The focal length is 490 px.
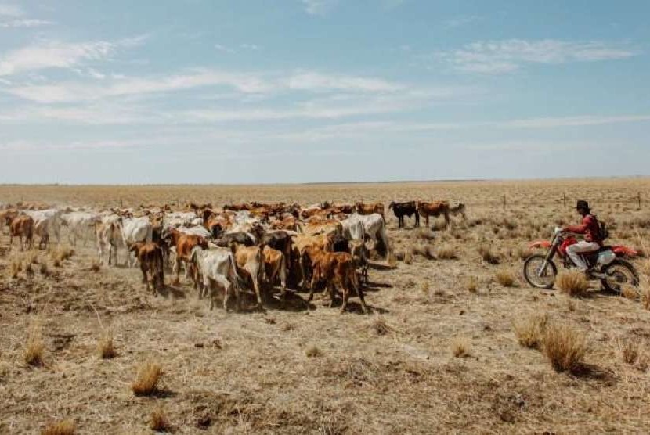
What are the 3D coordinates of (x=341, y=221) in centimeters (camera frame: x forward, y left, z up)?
(1848, -63, -16)

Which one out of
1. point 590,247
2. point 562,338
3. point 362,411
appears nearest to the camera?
point 362,411

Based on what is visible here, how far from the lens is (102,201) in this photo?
62.7 meters

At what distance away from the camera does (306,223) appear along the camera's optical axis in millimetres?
19281

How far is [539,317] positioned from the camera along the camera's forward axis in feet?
30.0

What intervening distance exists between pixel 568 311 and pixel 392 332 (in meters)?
4.12

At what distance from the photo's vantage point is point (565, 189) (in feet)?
242

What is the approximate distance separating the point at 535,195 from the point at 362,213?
131 ft

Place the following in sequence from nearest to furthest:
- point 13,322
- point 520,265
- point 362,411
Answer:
1. point 362,411
2. point 13,322
3. point 520,265

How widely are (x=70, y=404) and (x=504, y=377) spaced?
6071mm

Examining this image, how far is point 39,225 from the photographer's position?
64.2 ft

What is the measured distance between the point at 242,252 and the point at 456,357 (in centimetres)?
597

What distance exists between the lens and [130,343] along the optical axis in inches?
350

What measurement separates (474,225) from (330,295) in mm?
18846

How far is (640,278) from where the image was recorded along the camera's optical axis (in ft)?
37.7

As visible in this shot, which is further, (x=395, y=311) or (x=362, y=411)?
(x=395, y=311)

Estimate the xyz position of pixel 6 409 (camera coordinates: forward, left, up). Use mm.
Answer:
(6379, 4109, -2482)

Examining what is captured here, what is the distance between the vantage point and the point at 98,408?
21.0 feet

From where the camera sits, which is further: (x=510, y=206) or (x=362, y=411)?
(x=510, y=206)

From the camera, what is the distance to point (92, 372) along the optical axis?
7500mm

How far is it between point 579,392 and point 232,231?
11.5 meters

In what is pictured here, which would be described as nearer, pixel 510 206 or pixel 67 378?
pixel 67 378

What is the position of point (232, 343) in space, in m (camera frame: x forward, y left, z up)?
(8.83, 1.64, -2.25)
